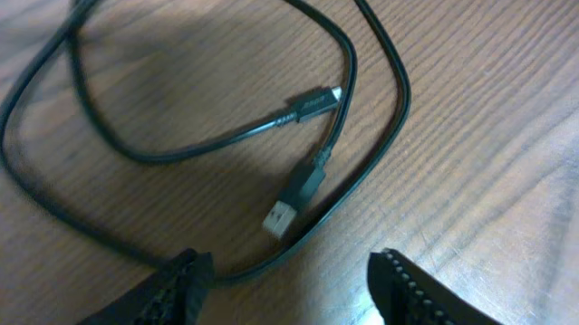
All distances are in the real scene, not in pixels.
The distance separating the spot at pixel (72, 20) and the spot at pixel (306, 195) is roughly 14.6 cm.
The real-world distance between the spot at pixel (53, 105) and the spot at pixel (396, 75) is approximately 16.8 cm.
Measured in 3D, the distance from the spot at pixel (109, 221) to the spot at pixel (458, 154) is 16.7 cm.
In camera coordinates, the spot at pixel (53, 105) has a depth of 13.8 cm.
